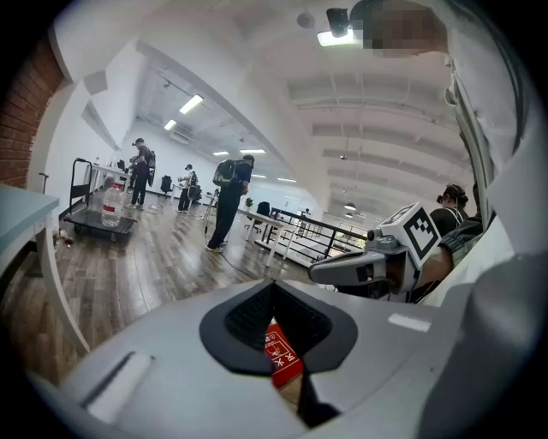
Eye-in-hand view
How long would a straight line from point (335, 105) to point (385, 214) be, in meters? Number only.
5.24
Next: point (385, 214) or point (227, 251), which is closer to the camera?
point (227, 251)
camera to point (335, 105) distance pls
Report lengths in meters. Number only.
2.26
camera to point (193, 149) distance pls
Report lengths in meters. Number only.
5.37
Where along the depth axis is point (226, 285), counting from the camera, in meters? Number only.
1.31
